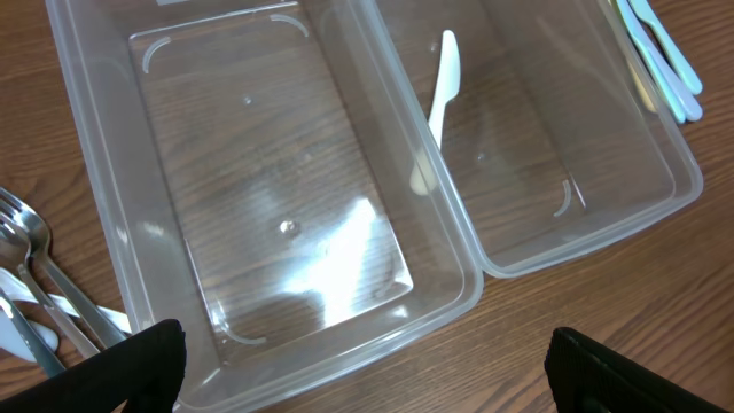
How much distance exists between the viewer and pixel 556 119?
1.180 feet

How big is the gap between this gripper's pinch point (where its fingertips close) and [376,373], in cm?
21.8

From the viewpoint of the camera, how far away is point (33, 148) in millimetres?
288

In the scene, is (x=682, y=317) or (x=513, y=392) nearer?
(x=513, y=392)

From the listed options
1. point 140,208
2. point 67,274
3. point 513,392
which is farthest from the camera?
point 513,392

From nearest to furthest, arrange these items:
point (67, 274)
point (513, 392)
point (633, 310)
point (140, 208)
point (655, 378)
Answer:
point (655, 378)
point (140, 208)
point (67, 274)
point (513, 392)
point (633, 310)

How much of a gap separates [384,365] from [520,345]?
0.386 feet

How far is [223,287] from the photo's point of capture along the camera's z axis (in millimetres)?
286

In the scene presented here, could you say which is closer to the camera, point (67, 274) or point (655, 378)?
point (655, 378)

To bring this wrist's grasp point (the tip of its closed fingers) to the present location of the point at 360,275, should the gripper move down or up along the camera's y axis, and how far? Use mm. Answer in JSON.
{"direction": "down", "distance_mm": 22}

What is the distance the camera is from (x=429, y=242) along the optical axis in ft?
0.878

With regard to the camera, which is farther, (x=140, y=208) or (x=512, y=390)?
(x=512, y=390)

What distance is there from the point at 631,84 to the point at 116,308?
42.0 centimetres

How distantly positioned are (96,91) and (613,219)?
356 millimetres

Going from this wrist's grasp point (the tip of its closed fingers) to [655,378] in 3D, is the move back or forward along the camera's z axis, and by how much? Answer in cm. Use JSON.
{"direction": "back", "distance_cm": 2.8}

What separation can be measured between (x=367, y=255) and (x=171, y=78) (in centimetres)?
22.6

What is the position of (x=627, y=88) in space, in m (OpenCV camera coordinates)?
(0.198, -0.091, 0.283)

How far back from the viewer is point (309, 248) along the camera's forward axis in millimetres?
304

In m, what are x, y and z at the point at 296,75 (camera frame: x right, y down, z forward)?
(-0.066, -0.120, 0.337)

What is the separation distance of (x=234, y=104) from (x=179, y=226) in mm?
113

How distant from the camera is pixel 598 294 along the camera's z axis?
0.337 m

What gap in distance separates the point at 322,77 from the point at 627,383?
1.067 feet

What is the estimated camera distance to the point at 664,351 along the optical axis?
33.5 cm

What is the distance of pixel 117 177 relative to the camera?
8.23 inches

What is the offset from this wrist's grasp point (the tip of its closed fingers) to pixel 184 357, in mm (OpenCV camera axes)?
(-47, 5, 1)

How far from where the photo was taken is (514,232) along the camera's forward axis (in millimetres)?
337

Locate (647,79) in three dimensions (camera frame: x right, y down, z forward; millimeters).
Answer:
(203, -94, 270)
